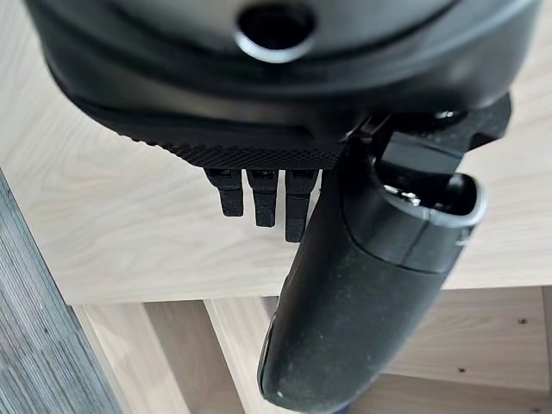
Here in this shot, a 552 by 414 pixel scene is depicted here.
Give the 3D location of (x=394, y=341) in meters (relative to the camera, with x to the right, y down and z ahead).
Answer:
(0.031, 0.036, 0.077)

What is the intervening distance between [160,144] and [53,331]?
68.8 cm

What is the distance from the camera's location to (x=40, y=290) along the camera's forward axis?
1.681ft

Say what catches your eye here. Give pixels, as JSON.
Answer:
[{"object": "door panel", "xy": [129, 215]}]

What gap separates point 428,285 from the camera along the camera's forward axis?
2.64 inches

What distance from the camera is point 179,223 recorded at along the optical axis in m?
0.286

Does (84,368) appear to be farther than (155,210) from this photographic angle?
Yes

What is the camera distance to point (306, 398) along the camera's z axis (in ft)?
0.306

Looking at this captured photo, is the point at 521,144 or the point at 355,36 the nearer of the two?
the point at 355,36

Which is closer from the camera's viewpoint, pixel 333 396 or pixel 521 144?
pixel 333 396

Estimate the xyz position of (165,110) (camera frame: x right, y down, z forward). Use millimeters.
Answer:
(-25, -21, 53)

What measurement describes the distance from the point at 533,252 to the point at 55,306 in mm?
719

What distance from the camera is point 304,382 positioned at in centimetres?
9.0

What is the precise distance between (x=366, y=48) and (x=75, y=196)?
1.396 feet

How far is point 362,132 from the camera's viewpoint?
0.196 feet

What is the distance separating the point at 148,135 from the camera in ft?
0.198

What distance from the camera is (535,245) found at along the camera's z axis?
15.3cm

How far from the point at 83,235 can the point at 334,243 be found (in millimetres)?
422
